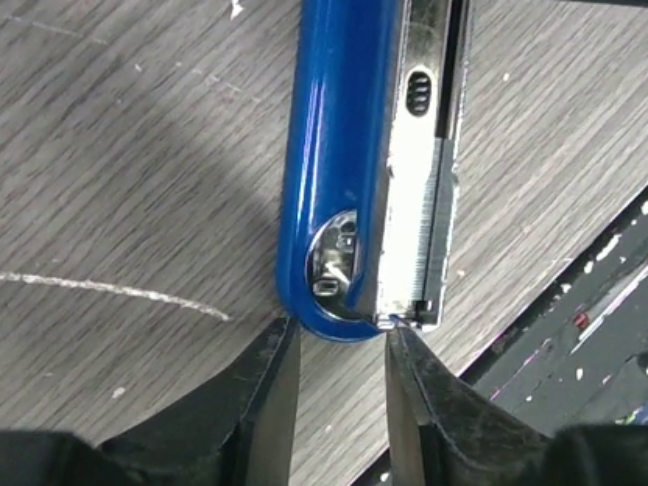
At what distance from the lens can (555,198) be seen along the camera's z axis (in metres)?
0.172

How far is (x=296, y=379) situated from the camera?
0.140 m

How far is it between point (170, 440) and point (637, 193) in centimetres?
16.0

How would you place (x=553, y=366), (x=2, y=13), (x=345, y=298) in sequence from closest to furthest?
(x=2, y=13) < (x=345, y=298) < (x=553, y=366)

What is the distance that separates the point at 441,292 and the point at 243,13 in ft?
0.243

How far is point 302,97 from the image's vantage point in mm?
139

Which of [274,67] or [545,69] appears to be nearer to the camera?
[274,67]

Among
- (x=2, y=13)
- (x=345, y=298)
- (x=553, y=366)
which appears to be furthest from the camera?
(x=553, y=366)

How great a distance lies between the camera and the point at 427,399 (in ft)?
0.310

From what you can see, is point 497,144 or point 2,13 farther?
point 497,144

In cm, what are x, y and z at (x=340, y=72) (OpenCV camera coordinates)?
(0.4, -3.8, 13.7)

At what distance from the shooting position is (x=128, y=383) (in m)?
0.145

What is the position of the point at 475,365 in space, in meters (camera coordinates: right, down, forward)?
(0.045, 0.036, 0.177)

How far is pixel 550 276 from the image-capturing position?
178 mm

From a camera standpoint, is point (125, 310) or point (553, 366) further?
point (553, 366)

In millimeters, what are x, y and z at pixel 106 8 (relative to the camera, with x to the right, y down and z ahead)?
(-44, -48, 127)

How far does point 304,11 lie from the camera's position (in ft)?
0.450

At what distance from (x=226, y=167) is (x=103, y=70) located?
0.106ft

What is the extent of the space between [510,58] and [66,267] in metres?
0.120

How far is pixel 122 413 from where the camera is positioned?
5.76 inches

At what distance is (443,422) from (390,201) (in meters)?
0.052

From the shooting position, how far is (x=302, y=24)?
0.451 ft

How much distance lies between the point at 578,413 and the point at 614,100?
98mm
